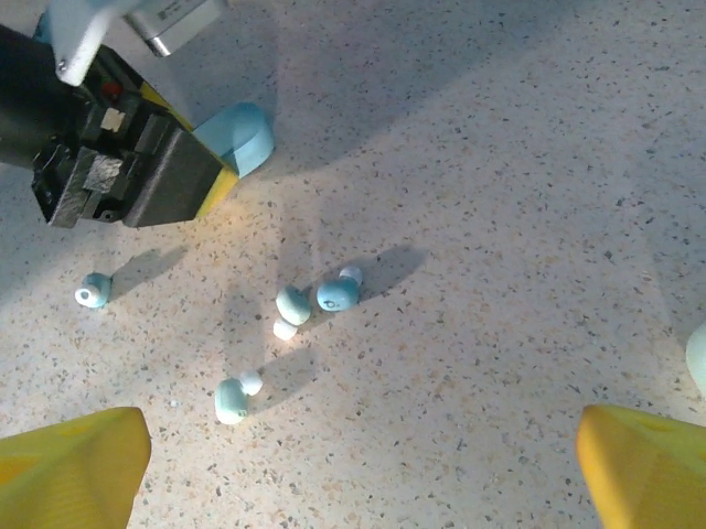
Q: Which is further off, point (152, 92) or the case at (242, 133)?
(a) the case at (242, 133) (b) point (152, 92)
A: a
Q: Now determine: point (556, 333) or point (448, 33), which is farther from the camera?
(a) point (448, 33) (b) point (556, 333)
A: a
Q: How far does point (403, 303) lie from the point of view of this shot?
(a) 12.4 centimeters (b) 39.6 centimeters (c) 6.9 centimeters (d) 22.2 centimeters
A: d
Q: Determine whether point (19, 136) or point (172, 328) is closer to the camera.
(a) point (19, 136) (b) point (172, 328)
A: a
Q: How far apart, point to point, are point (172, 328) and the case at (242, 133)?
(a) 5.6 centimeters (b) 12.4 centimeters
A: b
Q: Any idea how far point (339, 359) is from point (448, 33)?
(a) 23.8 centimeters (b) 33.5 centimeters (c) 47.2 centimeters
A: a
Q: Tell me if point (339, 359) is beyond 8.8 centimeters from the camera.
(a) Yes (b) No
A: a
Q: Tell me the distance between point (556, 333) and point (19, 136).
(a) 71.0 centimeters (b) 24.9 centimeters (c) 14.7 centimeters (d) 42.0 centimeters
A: b
